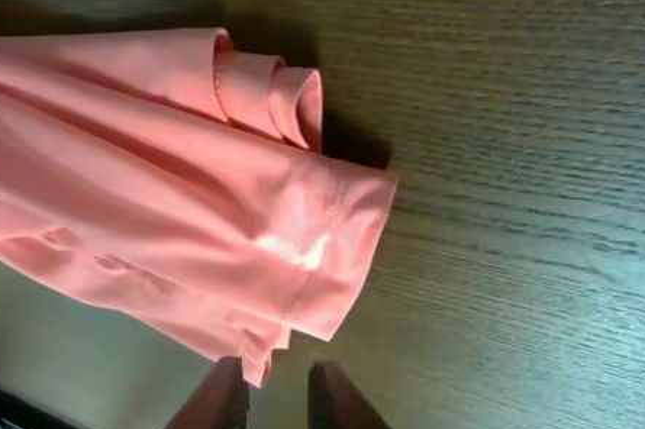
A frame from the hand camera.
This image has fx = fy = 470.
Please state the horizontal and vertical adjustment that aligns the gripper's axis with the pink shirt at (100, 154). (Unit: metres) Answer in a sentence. In the wrist camera view, aligning the jaws with the pink shirt takes a move of 0.066 m to the left and 0.016 m up.
